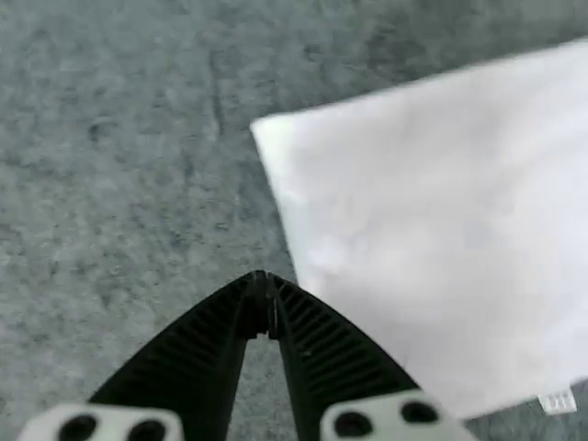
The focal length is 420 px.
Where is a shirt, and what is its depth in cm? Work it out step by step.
Position in the image: (432, 221)
Opposite edges: (418, 80), (499, 409)
Span in pixels = sqrt((499 - 418)^2 + (409 - 80)^2) = 339 px
Actual span ≈ 16.5 cm
Distance = focal length * actual span / span in pixels = 420 * 16.5 / 339 = 20.4 cm
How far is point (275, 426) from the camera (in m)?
0.200
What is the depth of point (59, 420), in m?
0.072
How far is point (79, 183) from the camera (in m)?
0.180
